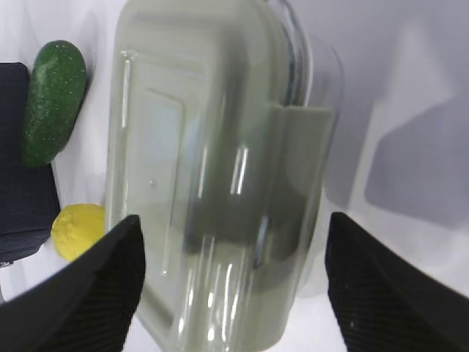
Query: Is the lemon neither right of the centre nor in the exact middle of the photo?
a. no
b. yes
Result: b.
Query: Bucketing x into two bins where bin 0 is the right half, which does the cucumber fall in, column 0 or column 1?
a. column 1
b. column 0
Result: a.
